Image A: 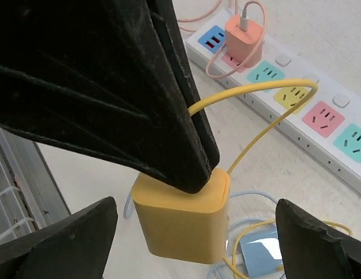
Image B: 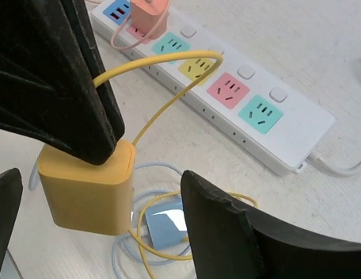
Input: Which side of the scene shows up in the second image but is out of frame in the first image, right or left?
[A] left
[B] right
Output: [B]
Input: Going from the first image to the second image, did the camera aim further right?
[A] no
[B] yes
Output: [B]
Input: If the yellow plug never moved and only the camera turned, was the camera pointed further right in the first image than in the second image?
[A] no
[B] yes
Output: [A]
